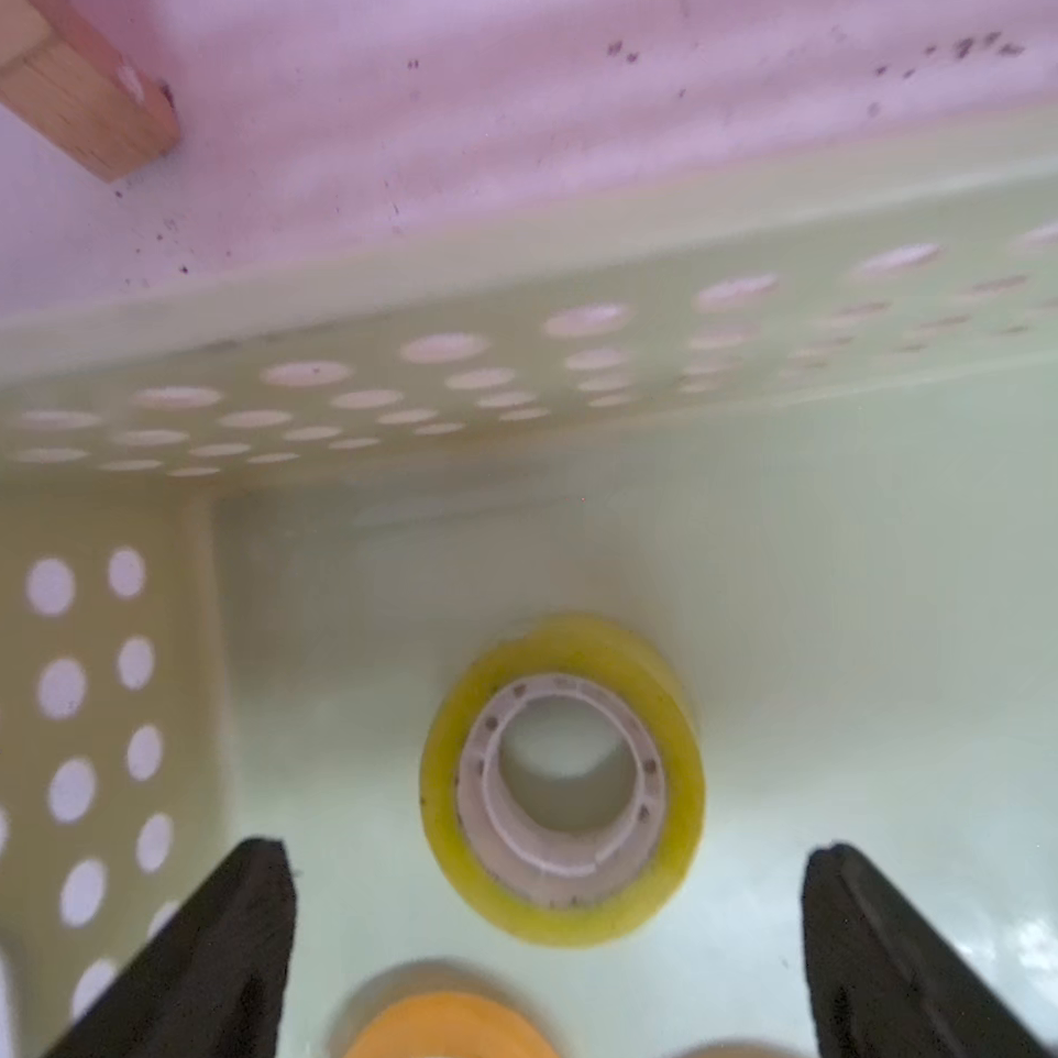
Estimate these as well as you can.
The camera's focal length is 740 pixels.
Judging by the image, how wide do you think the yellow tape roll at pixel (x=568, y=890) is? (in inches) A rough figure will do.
Something like 2in.

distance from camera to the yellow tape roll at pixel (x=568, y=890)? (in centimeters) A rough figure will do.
Approximately 12cm.

